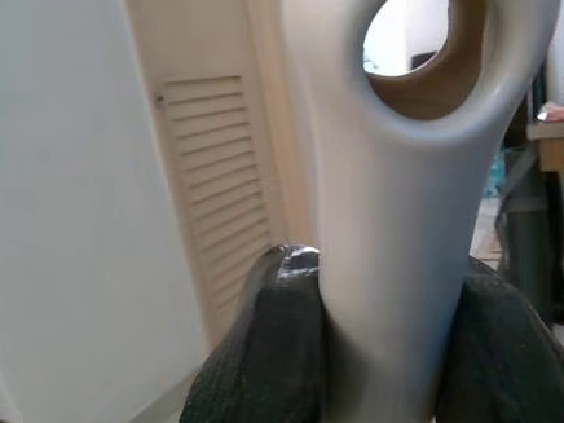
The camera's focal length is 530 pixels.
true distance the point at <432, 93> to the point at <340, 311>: 3.1cm
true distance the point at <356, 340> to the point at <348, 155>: 2.7cm
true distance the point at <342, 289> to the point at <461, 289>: 1.7cm
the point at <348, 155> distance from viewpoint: 6.0cm
